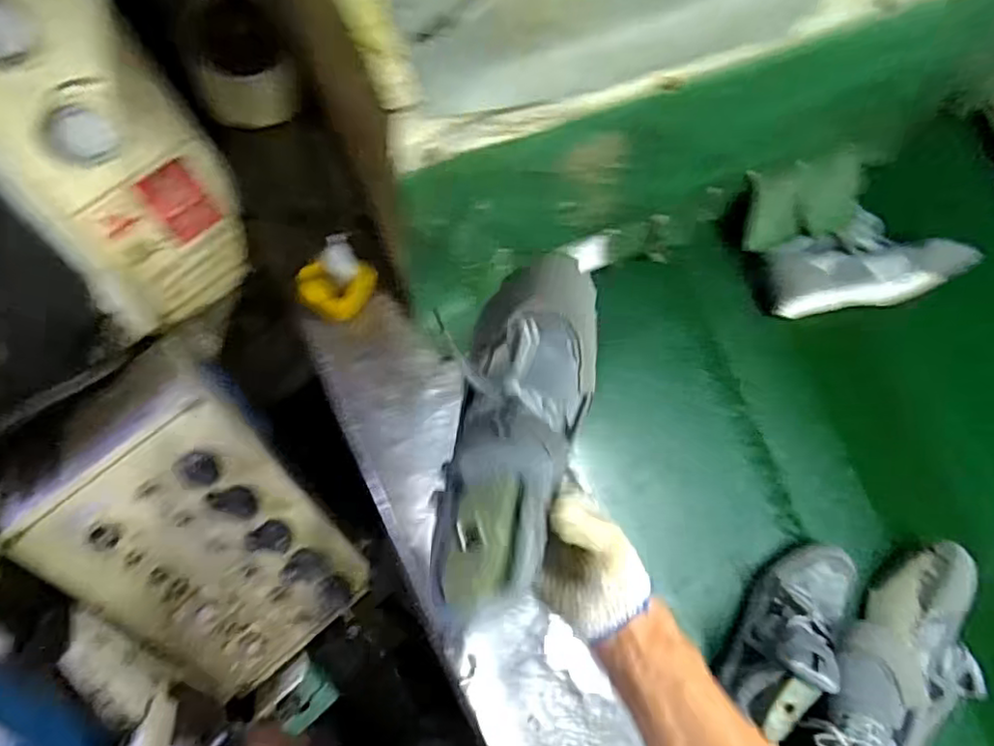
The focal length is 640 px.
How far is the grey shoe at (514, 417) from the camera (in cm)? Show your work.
Opposite edges: (551, 253), (479, 616)
Physical size parallel to the image plane ≈ 26.2 cm
Size in the image = sqrt((551 - 479)^2 + (616 - 253)^2) = 370 px
Distance from the camera = focal length * physical size / size in the image = 640 * 26.2 / 370 = 45.3 cm
